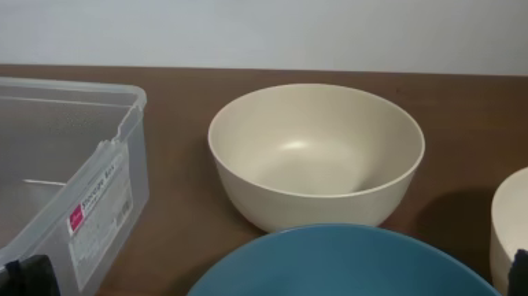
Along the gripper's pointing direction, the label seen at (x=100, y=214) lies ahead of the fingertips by 0.160 m.
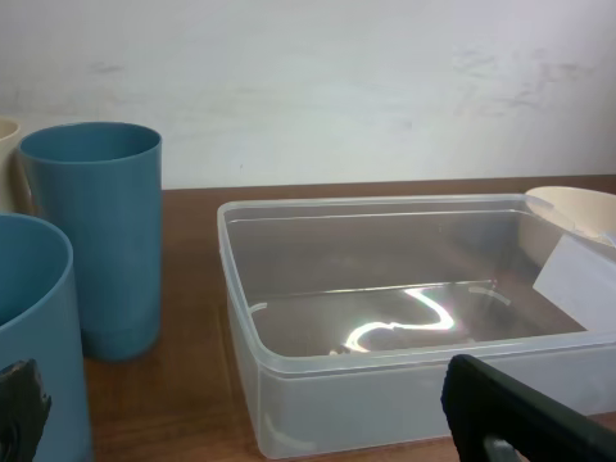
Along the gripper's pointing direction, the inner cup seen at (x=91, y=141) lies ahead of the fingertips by 0.236 m.
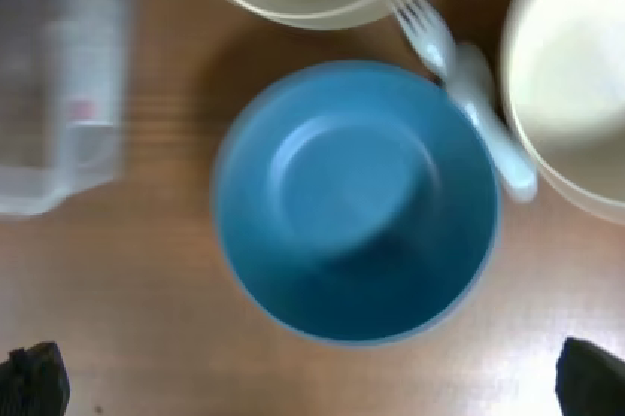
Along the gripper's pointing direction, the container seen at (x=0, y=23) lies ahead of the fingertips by 0.319 m.
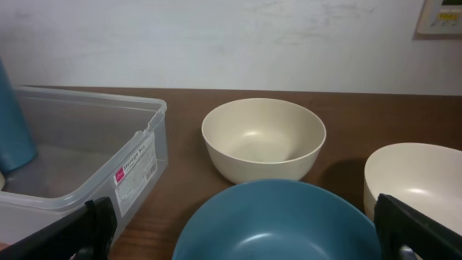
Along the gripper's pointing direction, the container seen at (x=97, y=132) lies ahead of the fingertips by 0.261 m.
